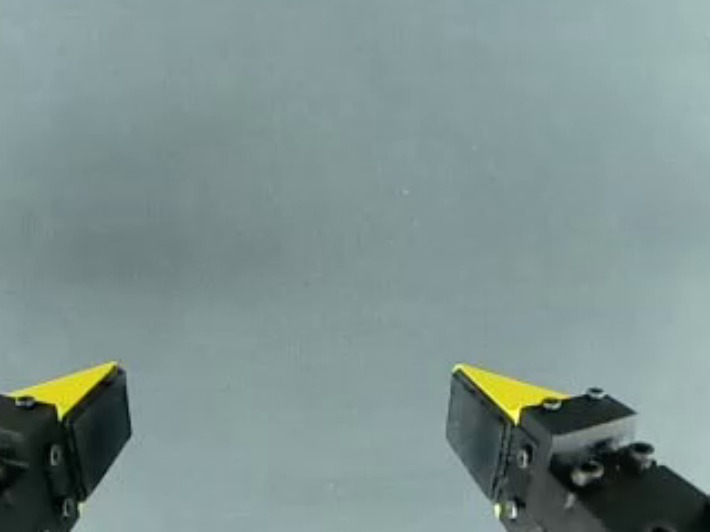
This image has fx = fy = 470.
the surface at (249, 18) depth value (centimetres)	28.5
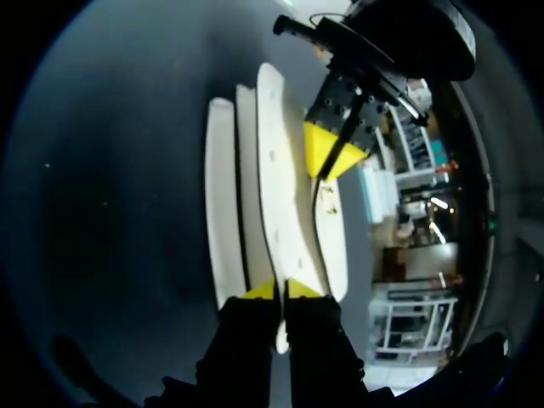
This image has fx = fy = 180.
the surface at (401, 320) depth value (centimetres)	217.8
